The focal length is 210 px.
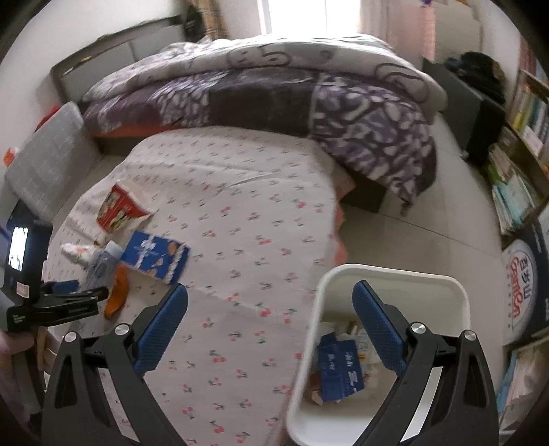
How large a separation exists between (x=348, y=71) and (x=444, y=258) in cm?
59.0

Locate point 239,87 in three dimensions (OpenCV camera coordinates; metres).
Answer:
(-0.072, -0.328, 0.417)

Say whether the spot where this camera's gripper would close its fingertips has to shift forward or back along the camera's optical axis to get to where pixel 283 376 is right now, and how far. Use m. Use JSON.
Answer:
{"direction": "forward", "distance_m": 0.044}

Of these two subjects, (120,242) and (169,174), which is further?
(169,174)

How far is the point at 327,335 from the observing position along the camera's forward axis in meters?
0.33

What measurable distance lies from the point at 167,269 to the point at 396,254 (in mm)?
553

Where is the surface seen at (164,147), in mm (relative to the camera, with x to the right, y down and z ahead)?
(-249, -189, 432)

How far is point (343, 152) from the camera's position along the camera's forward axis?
405 millimetres

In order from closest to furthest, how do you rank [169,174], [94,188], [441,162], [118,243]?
[118,243] < [169,174] < [94,188] < [441,162]

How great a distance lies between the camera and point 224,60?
496mm

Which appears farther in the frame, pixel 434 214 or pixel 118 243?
pixel 434 214

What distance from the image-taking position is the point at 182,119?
0.54m

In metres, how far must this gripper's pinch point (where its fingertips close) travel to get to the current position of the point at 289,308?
0.10

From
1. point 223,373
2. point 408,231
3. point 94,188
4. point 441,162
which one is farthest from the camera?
point 441,162

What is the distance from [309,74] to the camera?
0.41m

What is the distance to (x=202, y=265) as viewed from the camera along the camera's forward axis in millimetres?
258

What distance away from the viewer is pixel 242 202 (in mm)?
305

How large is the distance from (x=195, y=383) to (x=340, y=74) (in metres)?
0.63

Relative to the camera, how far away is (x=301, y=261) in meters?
0.24

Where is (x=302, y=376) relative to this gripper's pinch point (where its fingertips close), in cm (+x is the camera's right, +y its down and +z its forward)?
(3.1, 11.1, 4.1)

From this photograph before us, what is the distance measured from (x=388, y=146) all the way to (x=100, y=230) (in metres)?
0.59

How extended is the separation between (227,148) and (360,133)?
0.866 feet

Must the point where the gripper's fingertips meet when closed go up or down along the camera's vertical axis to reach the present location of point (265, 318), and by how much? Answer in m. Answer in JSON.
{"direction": "down", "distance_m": 0.060}

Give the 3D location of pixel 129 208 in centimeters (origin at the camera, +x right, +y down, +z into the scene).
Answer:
(-22.3, -3.1, 28.1)

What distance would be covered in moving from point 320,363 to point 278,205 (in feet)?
0.90

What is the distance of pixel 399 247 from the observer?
52.1 centimetres

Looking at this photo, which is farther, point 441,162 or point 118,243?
point 441,162
